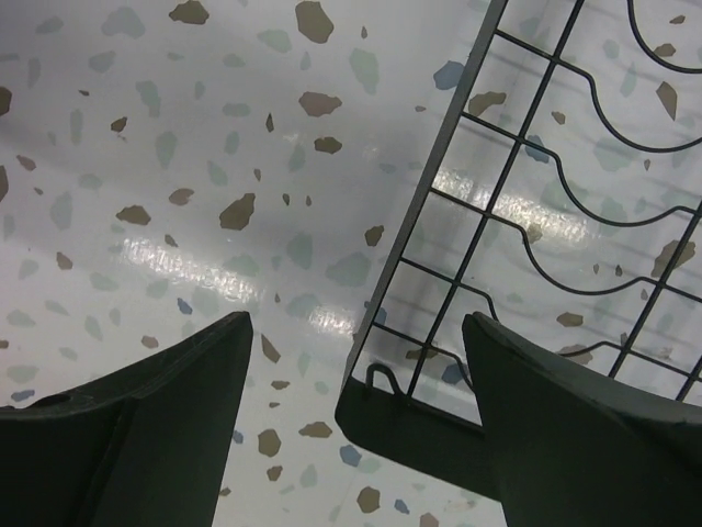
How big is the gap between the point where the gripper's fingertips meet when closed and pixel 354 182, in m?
0.098

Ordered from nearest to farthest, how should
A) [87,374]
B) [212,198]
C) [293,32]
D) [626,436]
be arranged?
[626,436]
[293,32]
[212,198]
[87,374]

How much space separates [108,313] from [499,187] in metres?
0.230

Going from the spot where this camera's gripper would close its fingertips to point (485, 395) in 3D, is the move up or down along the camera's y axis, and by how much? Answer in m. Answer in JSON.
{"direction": "down", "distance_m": 0.019}

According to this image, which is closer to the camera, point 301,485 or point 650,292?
point 650,292

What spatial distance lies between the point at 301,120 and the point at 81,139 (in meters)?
0.119

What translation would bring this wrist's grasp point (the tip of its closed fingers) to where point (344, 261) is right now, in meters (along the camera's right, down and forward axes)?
(-0.007, -0.022, 0.084)

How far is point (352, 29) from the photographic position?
0.682 ft

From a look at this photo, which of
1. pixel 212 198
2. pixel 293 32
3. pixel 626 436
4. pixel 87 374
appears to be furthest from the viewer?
pixel 87 374

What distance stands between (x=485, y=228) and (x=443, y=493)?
6.37 inches

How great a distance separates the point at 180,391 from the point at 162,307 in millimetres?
170

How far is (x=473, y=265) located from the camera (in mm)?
230

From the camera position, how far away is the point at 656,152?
211mm

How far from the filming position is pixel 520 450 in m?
0.098

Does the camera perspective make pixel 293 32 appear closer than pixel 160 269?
Yes

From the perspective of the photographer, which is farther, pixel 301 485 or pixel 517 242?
pixel 301 485

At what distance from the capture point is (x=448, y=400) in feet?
0.811

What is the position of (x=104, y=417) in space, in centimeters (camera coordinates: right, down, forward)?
(-4.0, 2.3, 6.6)

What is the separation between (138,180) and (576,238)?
0.234 m

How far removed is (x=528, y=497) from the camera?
0.308 feet

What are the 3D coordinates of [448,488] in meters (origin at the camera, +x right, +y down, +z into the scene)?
(0.054, 0.132, 0.260)

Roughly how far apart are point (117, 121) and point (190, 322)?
114mm

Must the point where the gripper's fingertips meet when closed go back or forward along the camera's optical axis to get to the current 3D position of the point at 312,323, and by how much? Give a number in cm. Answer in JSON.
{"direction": "forward", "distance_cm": 9.3}

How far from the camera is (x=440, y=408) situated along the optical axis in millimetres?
249

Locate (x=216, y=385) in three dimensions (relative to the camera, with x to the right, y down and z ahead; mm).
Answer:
(-38, 31, 115)

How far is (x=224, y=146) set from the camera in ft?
0.735

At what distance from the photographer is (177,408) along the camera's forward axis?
0.091 meters
